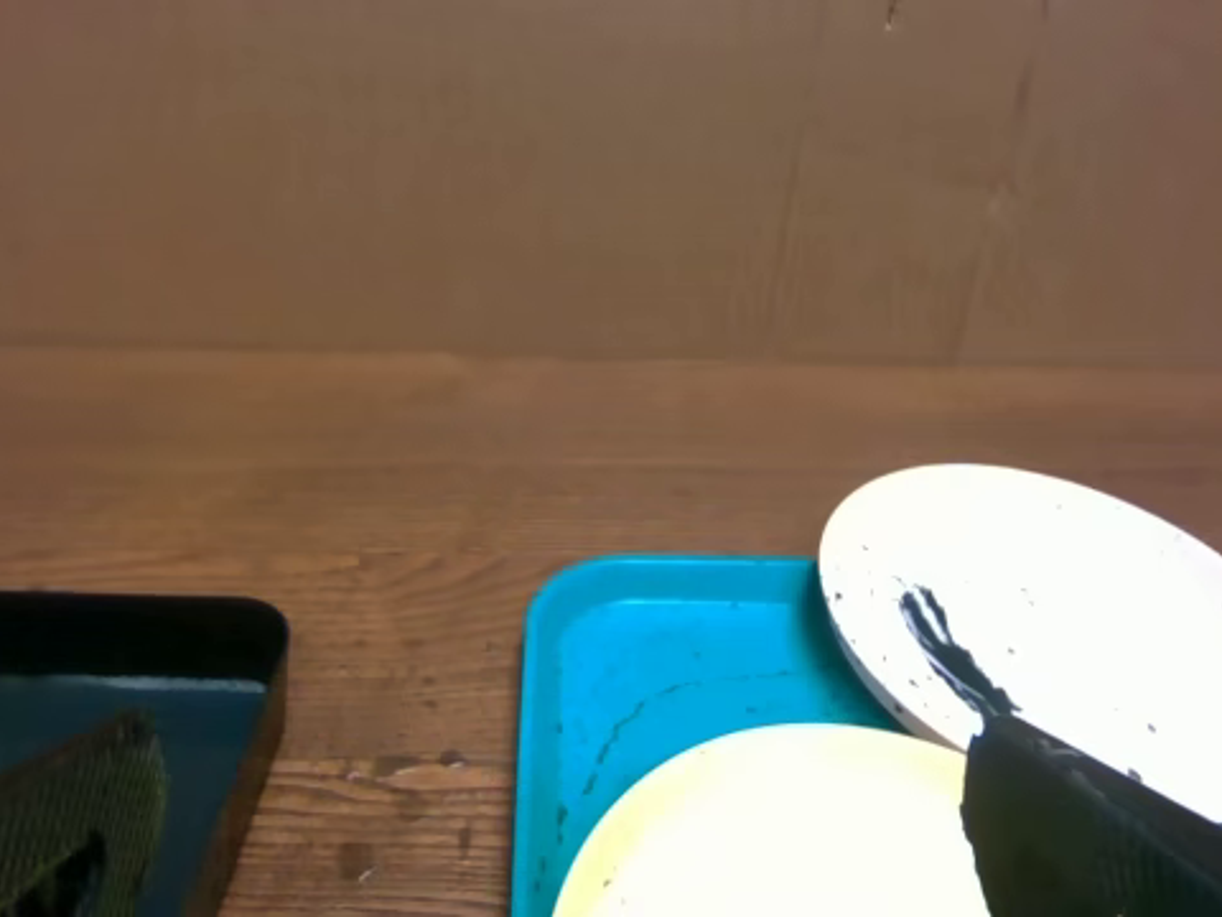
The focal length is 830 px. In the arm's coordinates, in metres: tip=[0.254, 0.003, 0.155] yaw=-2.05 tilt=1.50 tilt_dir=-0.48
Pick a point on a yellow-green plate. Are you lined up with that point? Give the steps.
Yellow-green plate: pixel (770, 829)
Where the gripper would land, going straight down: below the picture
Gap right in the picture ≈ 0.074 m
Gap up in the picture ≈ 0.107 m
Picture right, in the arm's axes = (cos(yaw), sin(yaw)) = (cos(-2.05), sin(-2.05)) = (-0.461, -0.887)
Picture up, in the arm's axes = (-sin(yaw), cos(yaw)) = (0.887, -0.461)
Move = gap right · picture right + gap up · picture up = 0.074 · (-0.461, -0.887) + 0.107 · (0.887, -0.461) = (0.061, -0.115) m
Target = tip + move = (0.254, 0.003) + (0.061, -0.115) = (0.315, -0.112) m
Distance to move = √(0.061² + (-0.115)²) = 0.130 m
Lined up (within 0.02 m)? 0.130 ≥ 0.02, so no
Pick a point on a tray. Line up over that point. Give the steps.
Tray: pixel (668, 701)
Where the gripper would land, going straight down: below the picture
Gap right in the picture ≈ 0.048 m
Gap up in the picture ≈ 0.164 m
Picture right, in the arm's axes = (cos(yaw), sin(yaw)) = (cos(-2.05), sin(-2.05)) = (-0.461, -0.887)
Picture up, in the arm's axes = (-sin(yaw), cos(yaw)) = (0.887, -0.461)
Move = gap right · picture right + gap up · picture up = 0.048 · (-0.461, -0.887) + 0.164 · (0.887, -0.461) = (0.123, -0.118) m
Target = tip + move = (0.254, 0.003) + (0.123, -0.118) = (0.377, -0.115) m
Distance to move = √(0.123² + (-0.118)²) = 0.170 m
Lined up already (within 0.02 m)? 0.170 ≥ 0.02, so no
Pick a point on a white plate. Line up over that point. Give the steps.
White plate: pixel (1073, 625)
Where the gripper would land, going straight down: below the picture
Gap right in the picture ≈ 0.224 m
Gap up in the picture ≈ 0.203 m
Picture right, in the arm's axes = (cos(yaw), sin(yaw)) = (cos(-2.05), sin(-2.05)) = (-0.461, -0.887)
Picture up, in the arm's axes = (-sin(yaw), cos(yaw)) = (0.887, -0.461)
Move = gap right · picture right + gap up · picture up = 0.224 · (-0.461, -0.887) + 0.203 · (0.887, -0.461) = (0.077, -0.292) m
Target = tip + move = (0.254, 0.003) + (0.077, -0.292) = (0.331, -0.289) m
Distance to move = √(0.077² + (-0.292)²) = 0.302 m
Lined up already (within 0.02 m)? 0.302 ≥ 0.02, so no
